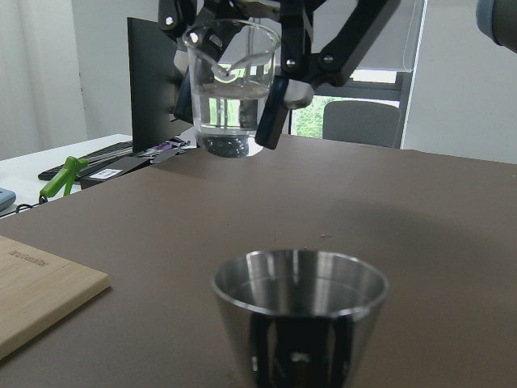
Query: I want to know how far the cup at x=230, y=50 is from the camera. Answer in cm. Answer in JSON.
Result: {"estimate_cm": 17.8}
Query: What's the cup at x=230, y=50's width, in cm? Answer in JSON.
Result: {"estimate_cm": 3.9}
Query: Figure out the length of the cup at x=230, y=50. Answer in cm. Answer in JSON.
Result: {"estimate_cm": 6.5}
